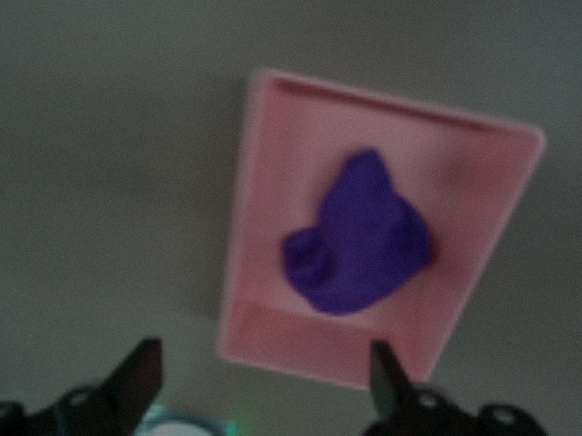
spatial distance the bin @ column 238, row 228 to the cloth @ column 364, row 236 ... 6 inches.
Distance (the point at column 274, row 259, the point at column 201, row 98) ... 9 inches.
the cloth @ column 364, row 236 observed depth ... 17 inches.
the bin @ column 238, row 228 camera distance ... 14 inches.
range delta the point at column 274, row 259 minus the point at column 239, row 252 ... 4 inches.
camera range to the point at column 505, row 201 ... 13 inches.
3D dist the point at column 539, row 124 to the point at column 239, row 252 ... 14 inches.
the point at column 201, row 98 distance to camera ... 15 inches.
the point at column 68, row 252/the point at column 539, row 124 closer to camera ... The point at column 539, row 124.
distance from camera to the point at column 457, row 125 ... 15 inches.
